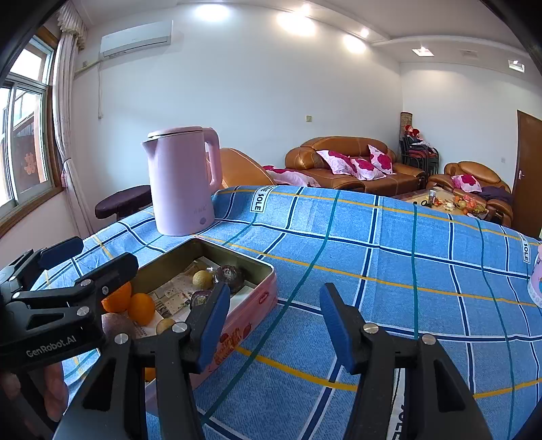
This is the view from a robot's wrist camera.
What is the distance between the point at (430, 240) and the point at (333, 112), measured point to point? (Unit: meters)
About 2.953 m.
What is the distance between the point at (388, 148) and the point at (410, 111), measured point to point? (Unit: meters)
About 1.340 m.
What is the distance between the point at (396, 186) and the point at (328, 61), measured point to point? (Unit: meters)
About 2.058 m.
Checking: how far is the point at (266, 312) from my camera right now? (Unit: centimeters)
About 21.5 cm.
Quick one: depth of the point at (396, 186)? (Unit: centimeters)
About 225.2 cm.
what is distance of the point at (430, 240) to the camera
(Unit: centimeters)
About 28.6 cm.
